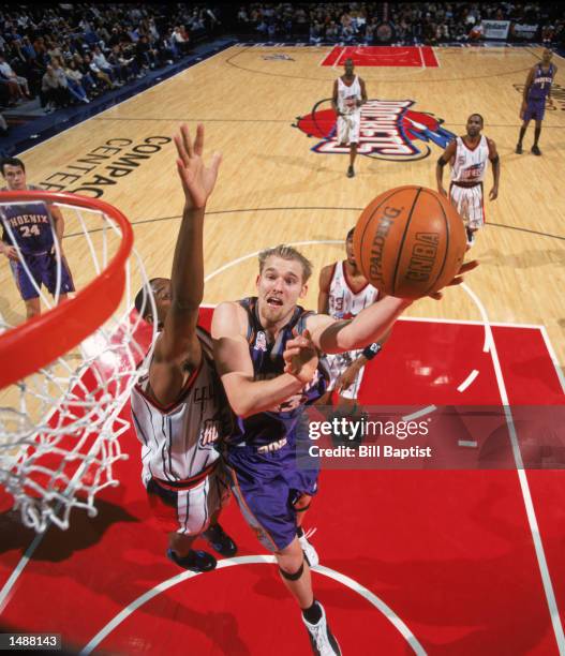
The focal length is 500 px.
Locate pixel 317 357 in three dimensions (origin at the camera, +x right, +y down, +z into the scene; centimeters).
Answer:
(13, 11, 188)

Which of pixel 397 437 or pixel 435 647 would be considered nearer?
pixel 435 647

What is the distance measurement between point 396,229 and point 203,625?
2.36m

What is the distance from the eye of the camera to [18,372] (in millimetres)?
1365

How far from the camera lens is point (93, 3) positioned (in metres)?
22.9

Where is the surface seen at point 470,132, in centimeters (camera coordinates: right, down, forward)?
(212, -221, 570)

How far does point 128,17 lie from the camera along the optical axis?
21.4 metres

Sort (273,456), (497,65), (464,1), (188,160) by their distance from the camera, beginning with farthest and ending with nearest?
(464,1), (497,65), (273,456), (188,160)

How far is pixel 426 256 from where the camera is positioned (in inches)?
77.7

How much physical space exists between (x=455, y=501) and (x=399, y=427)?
74 cm

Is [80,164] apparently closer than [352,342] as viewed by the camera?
No

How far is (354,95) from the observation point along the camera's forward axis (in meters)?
8.52

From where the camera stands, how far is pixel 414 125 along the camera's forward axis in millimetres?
11578

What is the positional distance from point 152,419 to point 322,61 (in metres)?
20.0

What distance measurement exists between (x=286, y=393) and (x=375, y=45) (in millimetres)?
25236

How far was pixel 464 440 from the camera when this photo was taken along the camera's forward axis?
3879 mm

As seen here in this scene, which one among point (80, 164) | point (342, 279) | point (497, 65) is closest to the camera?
point (342, 279)

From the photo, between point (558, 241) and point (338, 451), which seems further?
point (558, 241)

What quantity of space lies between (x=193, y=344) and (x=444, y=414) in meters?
2.73

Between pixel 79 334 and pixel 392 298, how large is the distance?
45.7 inches

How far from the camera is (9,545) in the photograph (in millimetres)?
3195

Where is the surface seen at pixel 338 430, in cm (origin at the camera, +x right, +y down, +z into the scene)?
(44, 81, 399)

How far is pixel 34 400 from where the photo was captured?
2580 millimetres
